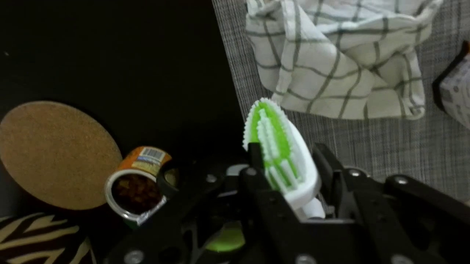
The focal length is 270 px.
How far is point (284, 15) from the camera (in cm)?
22.7
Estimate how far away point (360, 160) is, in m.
0.387
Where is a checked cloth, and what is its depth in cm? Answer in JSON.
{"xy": [330, 73], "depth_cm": 25.7}
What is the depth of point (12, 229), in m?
0.364
